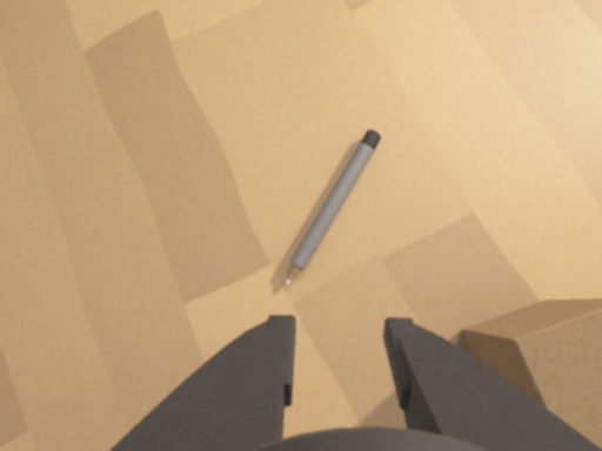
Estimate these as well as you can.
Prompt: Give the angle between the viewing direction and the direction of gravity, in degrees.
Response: 13

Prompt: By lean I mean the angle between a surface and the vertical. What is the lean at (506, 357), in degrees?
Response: 0

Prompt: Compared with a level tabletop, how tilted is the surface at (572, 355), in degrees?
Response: 0

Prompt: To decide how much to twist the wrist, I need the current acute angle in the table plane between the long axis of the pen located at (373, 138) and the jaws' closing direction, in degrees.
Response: 61

